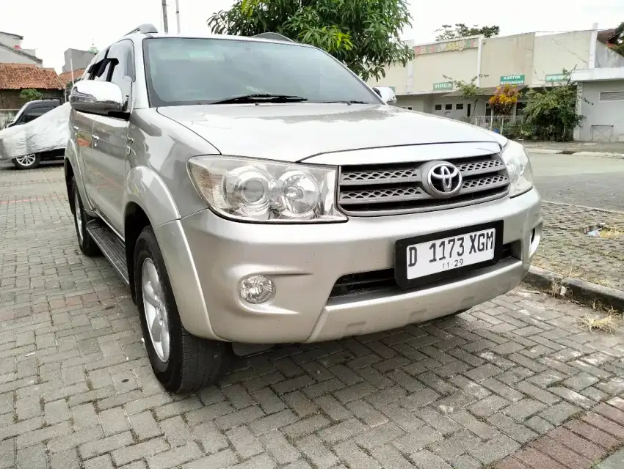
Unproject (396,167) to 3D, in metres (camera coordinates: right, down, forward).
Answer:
(0.34, -0.27, 2.20)

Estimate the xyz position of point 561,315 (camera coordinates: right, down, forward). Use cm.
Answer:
(166, 54, 361)

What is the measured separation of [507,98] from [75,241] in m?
25.4

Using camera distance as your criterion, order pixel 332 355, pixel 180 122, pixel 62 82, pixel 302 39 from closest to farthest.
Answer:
pixel 180 122 < pixel 332 355 < pixel 302 39 < pixel 62 82

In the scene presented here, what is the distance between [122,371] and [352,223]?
163 centimetres

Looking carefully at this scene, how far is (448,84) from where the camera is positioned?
32.7 meters

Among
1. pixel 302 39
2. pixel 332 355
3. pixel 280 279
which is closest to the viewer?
pixel 280 279

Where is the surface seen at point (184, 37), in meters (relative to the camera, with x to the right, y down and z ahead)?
(-0.82, -1.26, 3.46)

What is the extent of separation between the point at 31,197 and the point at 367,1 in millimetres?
6861

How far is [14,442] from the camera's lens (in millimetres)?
2281

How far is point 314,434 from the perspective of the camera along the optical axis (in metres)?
2.30

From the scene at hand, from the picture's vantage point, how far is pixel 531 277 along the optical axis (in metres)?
4.16

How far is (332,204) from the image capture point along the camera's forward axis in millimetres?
2084

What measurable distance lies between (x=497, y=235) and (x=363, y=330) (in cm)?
76

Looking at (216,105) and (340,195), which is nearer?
(340,195)

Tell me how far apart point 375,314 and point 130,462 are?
3.71 ft

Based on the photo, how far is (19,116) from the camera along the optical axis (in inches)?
631

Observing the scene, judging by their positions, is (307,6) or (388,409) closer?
(388,409)

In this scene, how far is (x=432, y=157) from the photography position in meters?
2.28

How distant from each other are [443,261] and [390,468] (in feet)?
2.76

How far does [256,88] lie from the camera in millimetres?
3201

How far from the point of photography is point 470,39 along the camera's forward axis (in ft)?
102

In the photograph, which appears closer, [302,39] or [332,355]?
[332,355]
